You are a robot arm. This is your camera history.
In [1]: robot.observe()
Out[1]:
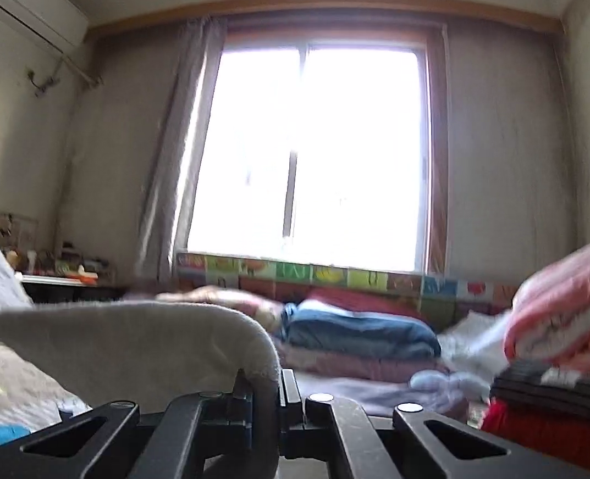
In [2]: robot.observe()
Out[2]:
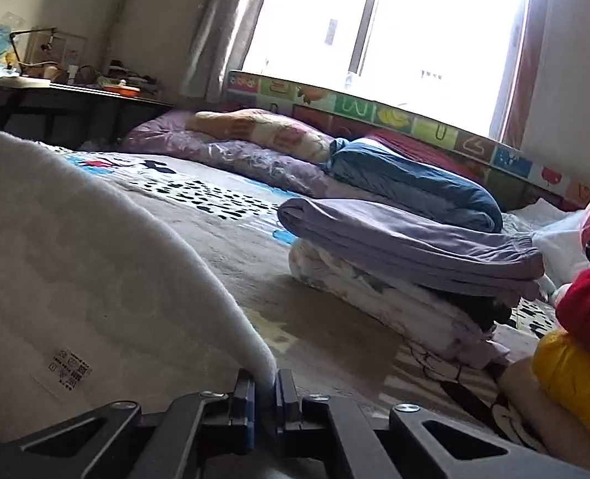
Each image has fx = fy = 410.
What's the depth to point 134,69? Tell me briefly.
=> Approximately 1.98 meters.
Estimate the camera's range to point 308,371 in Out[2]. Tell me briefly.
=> About 0.29 meters from the camera.
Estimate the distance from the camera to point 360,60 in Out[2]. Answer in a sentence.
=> I'd say 1.68 meters.
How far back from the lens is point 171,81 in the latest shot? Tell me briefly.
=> About 1.89 meters.
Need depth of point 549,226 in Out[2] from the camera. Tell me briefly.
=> 1.09 meters, roughly.
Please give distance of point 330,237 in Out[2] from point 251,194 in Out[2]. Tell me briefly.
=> About 0.59 meters, straight-line.
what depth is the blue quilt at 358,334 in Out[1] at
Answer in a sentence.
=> The depth is 1.37 meters.
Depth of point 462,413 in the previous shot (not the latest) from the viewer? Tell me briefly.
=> 0.52 meters from the camera.
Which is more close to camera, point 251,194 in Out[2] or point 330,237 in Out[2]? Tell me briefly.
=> Point 330,237 in Out[2].
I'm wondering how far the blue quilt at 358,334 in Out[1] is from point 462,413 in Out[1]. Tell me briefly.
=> Around 0.86 meters, point to point.
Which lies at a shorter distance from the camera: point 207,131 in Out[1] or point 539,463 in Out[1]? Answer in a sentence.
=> Point 539,463 in Out[1] is nearer.
